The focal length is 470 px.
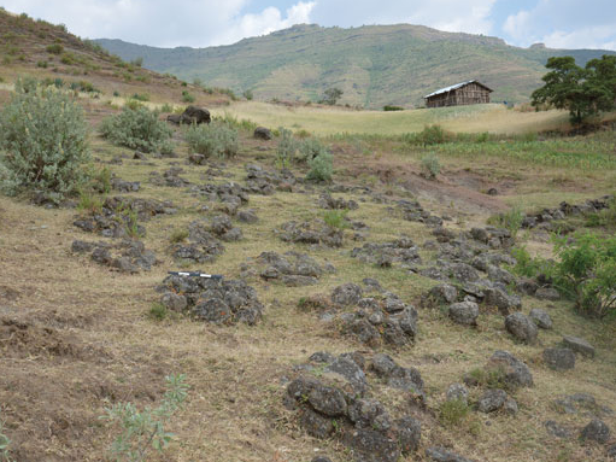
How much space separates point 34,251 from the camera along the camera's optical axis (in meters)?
5.06

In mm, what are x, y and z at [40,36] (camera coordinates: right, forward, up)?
(-22063, 37137, 15988)

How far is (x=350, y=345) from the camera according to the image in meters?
4.21

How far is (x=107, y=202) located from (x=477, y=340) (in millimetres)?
5621

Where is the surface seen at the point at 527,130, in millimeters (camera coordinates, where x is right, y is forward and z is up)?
(13980, 30799, 6406)

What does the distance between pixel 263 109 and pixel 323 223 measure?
32568 millimetres

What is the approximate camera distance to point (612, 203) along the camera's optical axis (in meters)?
12.1

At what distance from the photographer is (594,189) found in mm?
14698

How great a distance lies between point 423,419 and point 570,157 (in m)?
20.5

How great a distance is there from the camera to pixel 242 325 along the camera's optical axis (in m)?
4.34

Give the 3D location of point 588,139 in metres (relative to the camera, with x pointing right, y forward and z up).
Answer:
(14.66, 25.40, 4.80)

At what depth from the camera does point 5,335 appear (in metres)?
3.01

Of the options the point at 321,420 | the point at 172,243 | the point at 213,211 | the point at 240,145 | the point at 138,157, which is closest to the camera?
the point at 321,420

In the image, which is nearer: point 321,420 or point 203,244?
point 321,420

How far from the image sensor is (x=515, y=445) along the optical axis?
3254mm

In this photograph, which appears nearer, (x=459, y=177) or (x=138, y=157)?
(x=138, y=157)

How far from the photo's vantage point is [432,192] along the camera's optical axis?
1386cm

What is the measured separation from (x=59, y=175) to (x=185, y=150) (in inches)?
281

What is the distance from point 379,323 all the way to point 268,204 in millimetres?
5113

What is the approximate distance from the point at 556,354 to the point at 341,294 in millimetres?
2099

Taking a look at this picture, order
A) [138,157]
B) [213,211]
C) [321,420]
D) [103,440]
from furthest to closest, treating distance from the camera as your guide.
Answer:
1. [138,157]
2. [213,211]
3. [321,420]
4. [103,440]

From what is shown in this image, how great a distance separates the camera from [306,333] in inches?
172

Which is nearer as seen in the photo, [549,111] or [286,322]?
[286,322]
